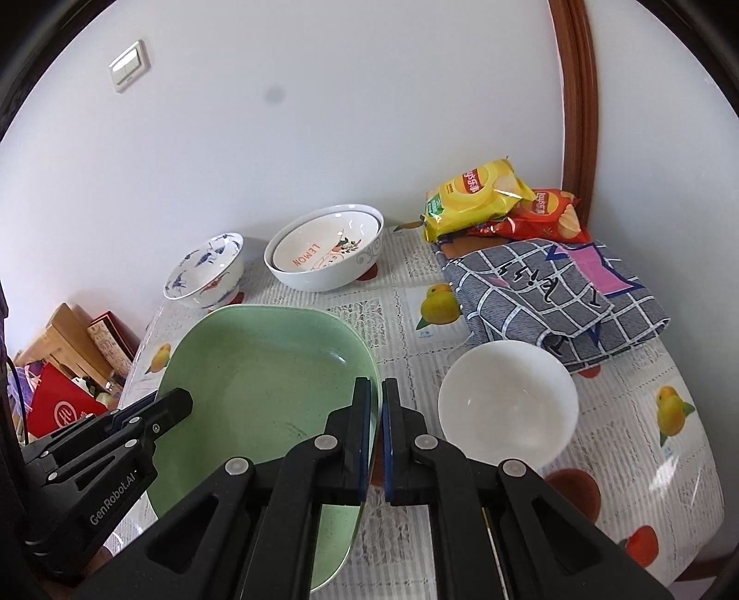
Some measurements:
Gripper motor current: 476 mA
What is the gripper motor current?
476 mA
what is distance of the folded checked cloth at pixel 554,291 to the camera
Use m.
Looks like 0.302 m.
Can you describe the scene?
A black gripper holds a green dish over a table with a fruit-patterned cover. Several bowls, a folded checked cloth and two snack bags are on the table. White walls stand behind it.
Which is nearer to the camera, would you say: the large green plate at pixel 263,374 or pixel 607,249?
The large green plate at pixel 263,374 sits closer.
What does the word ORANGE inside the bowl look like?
The word there is LEMON, in reddish-orange letters.
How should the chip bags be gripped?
Gently, to avoid crushing the chips.
